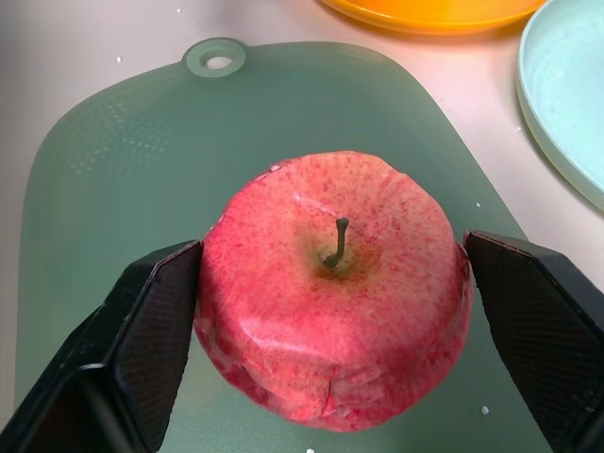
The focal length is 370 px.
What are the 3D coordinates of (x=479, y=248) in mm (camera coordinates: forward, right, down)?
(91, 44, 6)

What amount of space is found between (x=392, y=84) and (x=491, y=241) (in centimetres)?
14.4

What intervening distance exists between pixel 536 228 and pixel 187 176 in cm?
16.2

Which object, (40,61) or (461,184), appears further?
(40,61)

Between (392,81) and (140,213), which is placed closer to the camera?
(140,213)

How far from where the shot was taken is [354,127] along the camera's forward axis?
189mm

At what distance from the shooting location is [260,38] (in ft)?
0.737

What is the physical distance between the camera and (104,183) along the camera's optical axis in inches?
6.89

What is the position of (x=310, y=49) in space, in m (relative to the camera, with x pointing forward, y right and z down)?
(0.219, 0.007, -0.103)

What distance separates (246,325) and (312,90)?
158 mm

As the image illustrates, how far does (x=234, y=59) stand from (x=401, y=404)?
199mm

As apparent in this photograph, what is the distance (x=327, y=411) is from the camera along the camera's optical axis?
0.078m

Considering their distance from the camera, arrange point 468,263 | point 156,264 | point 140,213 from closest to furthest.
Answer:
1. point 156,264
2. point 468,263
3. point 140,213

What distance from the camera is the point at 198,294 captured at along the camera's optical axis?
8.8 cm

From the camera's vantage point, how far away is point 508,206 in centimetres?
17.2

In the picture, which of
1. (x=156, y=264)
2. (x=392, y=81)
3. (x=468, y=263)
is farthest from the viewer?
(x=392, y=81)

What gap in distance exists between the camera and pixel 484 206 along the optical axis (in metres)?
0.170

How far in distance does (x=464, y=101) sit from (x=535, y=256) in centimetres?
15.5

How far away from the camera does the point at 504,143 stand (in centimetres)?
18.8

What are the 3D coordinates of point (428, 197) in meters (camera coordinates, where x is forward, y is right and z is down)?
(0.096, 0.034, -0.007)

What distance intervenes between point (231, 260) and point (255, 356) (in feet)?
0.075

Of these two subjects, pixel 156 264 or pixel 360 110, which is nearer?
pixel 156 264

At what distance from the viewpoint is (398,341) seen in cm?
7.7
